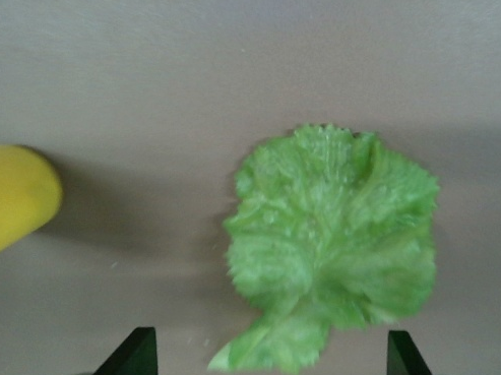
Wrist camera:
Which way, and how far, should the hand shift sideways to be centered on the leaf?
0.027 meters to the right

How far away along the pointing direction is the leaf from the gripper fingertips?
around 0.055 meters

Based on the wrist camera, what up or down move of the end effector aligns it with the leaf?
0.027 meters up

